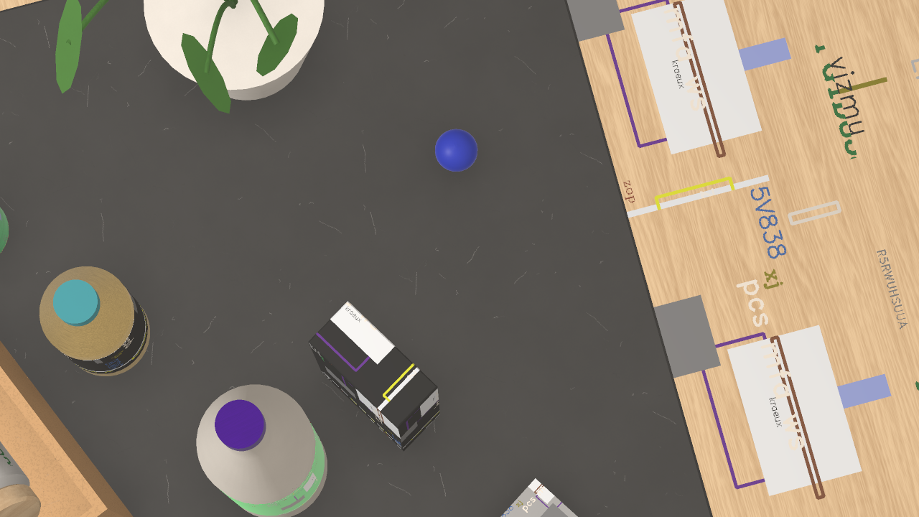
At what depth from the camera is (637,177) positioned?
2.825 m

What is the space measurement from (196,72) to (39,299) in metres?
0.273

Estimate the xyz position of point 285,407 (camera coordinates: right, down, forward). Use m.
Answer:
(-0.113, 0.096, 1.674)

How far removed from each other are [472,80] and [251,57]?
192 mm

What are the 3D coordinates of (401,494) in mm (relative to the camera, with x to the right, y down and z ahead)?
(-42, 170, 1870)

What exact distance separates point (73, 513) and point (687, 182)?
112.7cm

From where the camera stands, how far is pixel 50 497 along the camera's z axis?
1867 mm

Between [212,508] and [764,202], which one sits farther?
[764,202]

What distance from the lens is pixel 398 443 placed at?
1.841 meters

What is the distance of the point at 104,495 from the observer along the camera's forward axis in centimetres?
175.4

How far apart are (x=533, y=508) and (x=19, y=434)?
37.6 cm

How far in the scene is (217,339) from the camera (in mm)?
1889

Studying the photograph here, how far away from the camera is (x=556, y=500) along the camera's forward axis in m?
1.857

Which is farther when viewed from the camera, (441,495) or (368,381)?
(441,495)

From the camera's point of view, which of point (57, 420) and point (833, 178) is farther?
point (833, 178)

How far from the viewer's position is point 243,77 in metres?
1.804

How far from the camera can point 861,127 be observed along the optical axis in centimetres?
283.4
